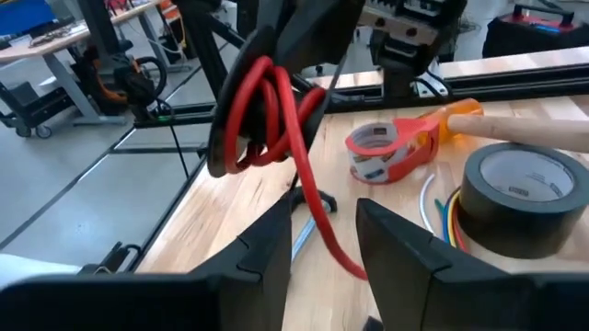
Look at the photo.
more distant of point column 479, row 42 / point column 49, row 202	point column 479, row 42
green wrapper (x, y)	no green wrapper visible
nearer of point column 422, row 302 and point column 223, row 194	point column 422, row 302
